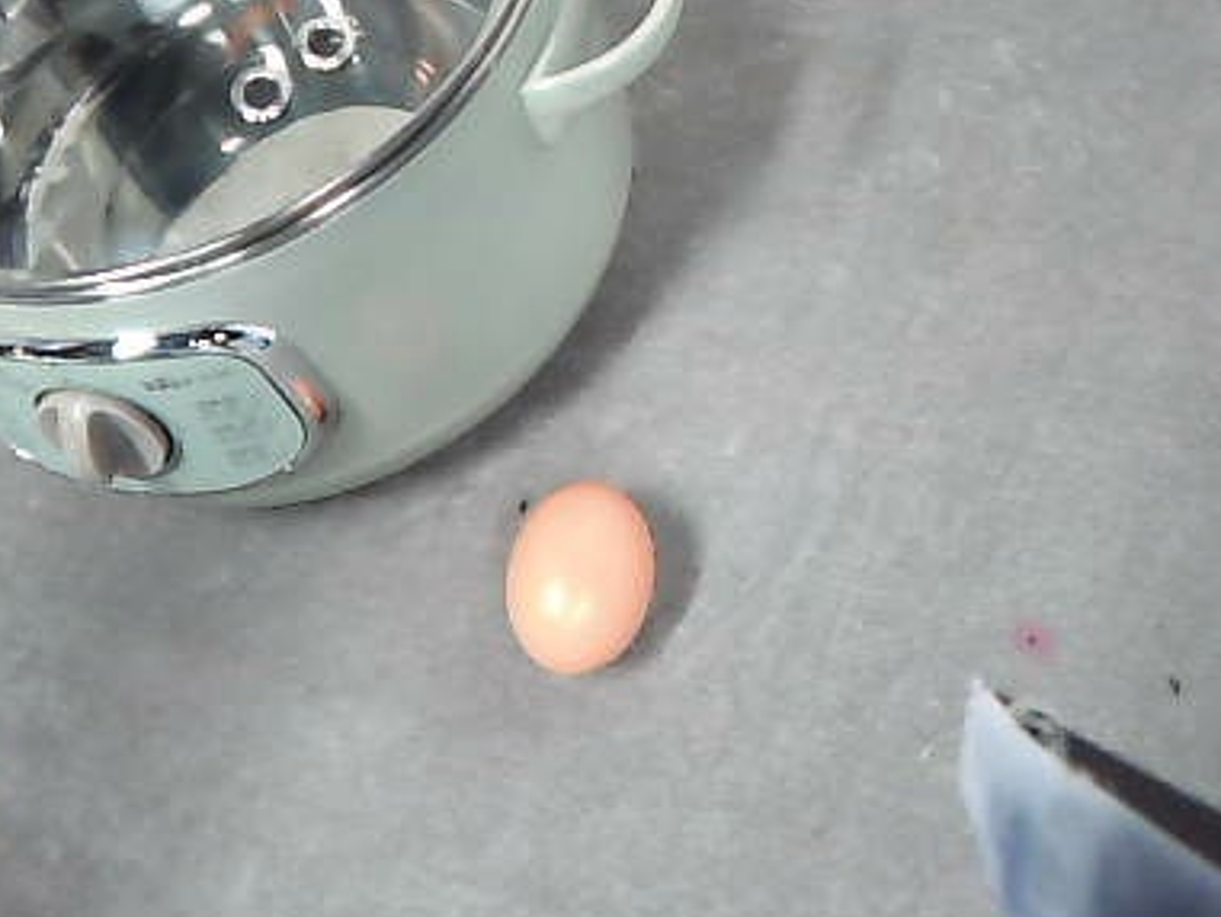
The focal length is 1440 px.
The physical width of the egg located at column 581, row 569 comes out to 4 centimeters.
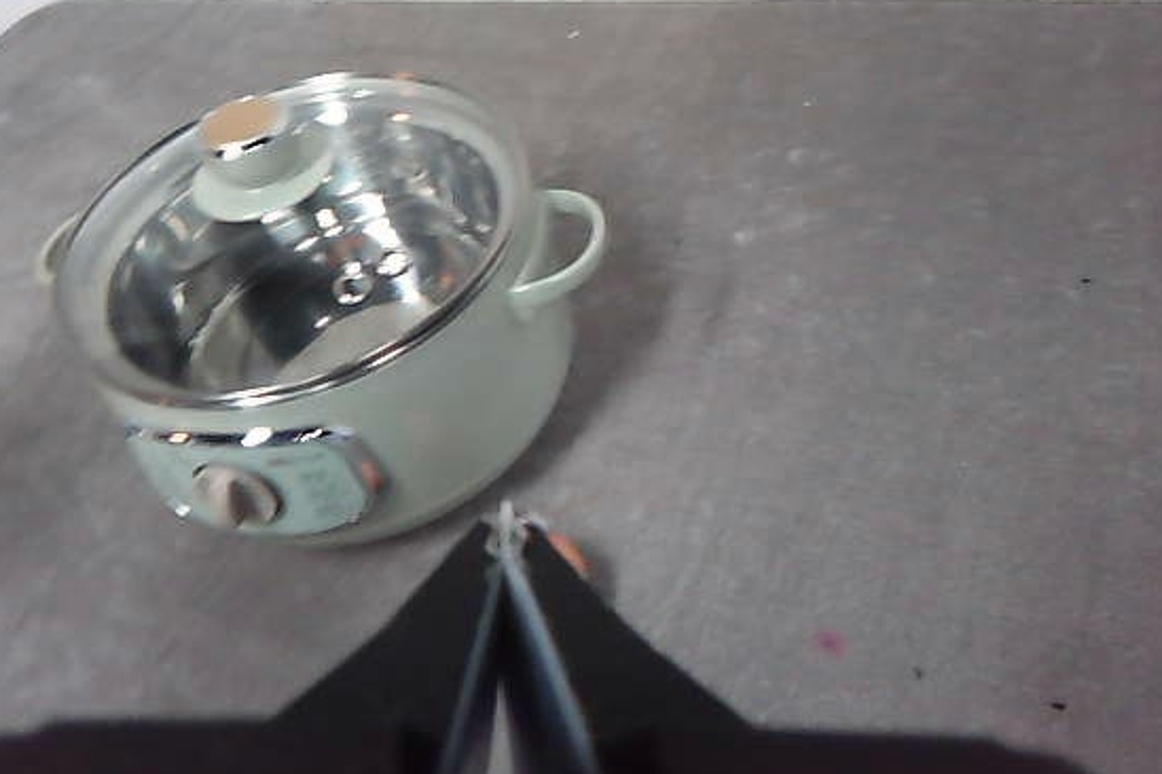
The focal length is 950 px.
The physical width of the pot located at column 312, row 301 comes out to 23 centimeters.
